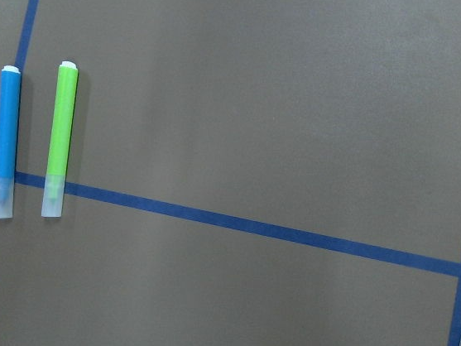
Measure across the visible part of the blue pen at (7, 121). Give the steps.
Physical size ≈ 13.3 cm
Endpoints: (1, 217), (11, 66)
Size in the image = √((11 - 1)² + (217 - 66)²) = 151 px
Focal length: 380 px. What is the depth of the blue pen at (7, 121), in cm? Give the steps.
Depth = focal length × physical size / size in the image = 380 × 13.3 / 151 = 33.5 cm
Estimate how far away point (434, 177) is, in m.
0.29
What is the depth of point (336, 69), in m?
0.31
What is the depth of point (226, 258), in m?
0.31
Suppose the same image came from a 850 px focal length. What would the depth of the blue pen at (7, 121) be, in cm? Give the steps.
Depth = focal length × physical size / size in the image = 850 × 13.3 / 151 = 74.9 cm
